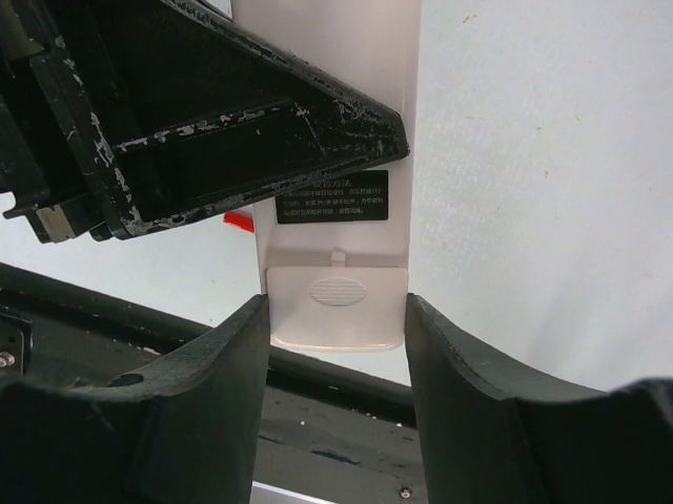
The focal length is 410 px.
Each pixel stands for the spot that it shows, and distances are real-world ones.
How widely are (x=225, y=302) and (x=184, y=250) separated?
5.5 cm

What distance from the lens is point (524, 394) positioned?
0.061 meters

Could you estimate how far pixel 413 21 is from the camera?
0.118 metres

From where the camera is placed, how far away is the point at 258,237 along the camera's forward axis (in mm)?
141

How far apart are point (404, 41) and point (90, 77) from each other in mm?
87

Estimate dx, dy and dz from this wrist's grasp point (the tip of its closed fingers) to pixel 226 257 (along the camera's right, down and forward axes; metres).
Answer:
(-0.091, -0.015, 0.183)

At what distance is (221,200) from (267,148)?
0.067ft

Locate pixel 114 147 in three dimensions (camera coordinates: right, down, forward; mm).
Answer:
(-62, -29, 111)

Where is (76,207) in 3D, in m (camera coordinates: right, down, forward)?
(-0.072, -0.013, 0.110)

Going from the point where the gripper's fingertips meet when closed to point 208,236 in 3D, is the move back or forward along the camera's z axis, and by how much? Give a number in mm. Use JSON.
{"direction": "forward", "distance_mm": 177}

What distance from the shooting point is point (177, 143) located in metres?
0.118

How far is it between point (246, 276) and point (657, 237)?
0.321 m

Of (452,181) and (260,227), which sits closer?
(260,227)

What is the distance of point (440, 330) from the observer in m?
0.104

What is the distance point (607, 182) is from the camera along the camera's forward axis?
0.296 meters

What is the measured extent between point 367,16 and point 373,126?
0.031m

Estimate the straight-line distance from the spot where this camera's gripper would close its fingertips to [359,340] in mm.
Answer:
16

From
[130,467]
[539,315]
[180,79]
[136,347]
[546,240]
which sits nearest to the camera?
[130,467]

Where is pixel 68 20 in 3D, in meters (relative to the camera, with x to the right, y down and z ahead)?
(-0.070, -0.060, 0.104)

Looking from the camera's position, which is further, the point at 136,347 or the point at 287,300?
the point at 136,347

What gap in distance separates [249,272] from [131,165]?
0.225m

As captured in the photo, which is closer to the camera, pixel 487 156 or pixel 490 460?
pixel 490 460

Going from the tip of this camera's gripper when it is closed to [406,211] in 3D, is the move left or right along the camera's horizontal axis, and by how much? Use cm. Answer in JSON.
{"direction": "right", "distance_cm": 2.3}

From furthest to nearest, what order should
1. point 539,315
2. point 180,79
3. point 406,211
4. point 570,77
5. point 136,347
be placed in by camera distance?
point 136,347
point 539,315
point 570,77
point 406,211
point 180,79

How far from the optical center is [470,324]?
0.349 m

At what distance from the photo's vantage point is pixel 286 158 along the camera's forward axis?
12.2 centimetres

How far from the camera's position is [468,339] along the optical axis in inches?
3.83
